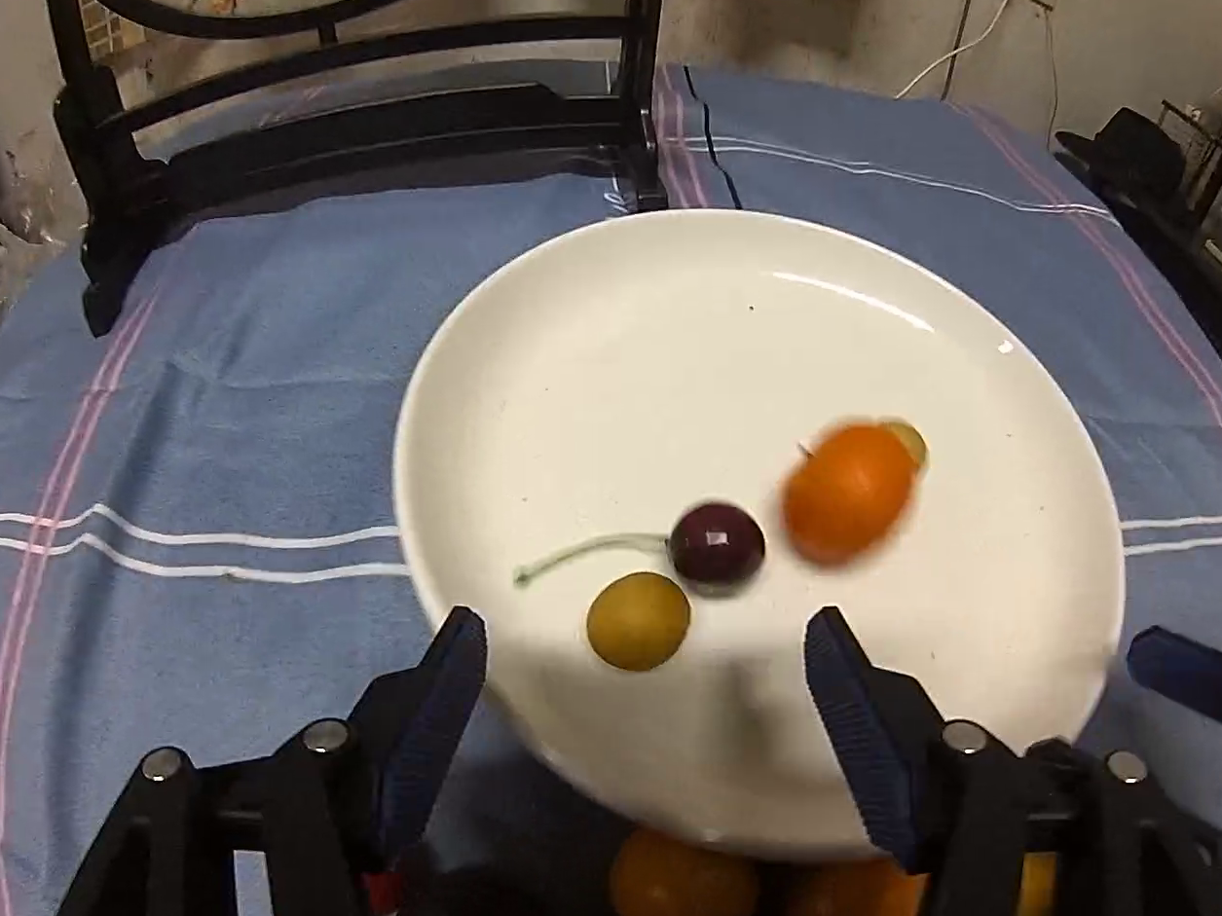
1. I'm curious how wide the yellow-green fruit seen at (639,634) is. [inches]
1.1 inches
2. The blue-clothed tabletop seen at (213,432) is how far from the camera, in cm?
20.0 centimetres
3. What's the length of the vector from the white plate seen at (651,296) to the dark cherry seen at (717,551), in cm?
12.7 centimetres
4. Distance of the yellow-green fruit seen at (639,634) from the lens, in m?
0.155 metres
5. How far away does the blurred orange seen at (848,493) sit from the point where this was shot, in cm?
16.0 centimetres
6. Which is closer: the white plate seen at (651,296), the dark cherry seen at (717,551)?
the dark cherry
